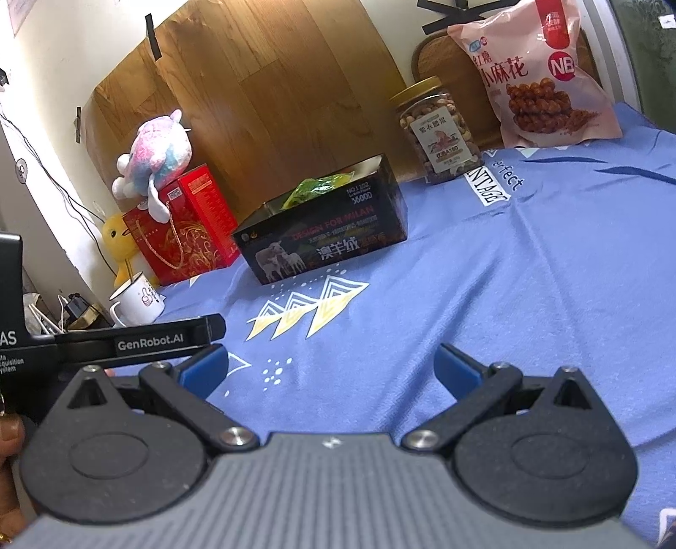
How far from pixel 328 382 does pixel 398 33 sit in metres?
0.542

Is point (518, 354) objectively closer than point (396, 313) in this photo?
Yes

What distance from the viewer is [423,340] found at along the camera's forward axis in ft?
0.682

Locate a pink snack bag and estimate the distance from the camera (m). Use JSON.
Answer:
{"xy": [537, 72], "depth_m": 0.292}

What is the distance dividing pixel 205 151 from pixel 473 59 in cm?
54.3

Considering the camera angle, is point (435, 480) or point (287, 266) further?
point (287, 266)

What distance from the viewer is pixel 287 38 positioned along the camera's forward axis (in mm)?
440

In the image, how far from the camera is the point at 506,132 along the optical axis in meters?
0.427

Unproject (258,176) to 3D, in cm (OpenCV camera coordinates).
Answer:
(-14.2, -19.1, 61.0)

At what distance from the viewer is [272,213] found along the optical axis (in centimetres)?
49.1

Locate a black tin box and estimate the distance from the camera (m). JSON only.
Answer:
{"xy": [325, 245], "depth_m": 0.363}

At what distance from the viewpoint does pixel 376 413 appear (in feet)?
0.591

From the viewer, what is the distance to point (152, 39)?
45.5 cm

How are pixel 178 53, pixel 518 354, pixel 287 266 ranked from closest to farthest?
pixel 518 354, pixel 287 266, pixel 178 53

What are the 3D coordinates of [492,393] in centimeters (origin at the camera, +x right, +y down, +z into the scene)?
(4.3, 3.2, 7.0)

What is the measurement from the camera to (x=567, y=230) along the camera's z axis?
21.2cm

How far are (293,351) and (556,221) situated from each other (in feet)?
0.877

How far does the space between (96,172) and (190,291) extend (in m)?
0.505

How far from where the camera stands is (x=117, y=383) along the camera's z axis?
0.240 feet
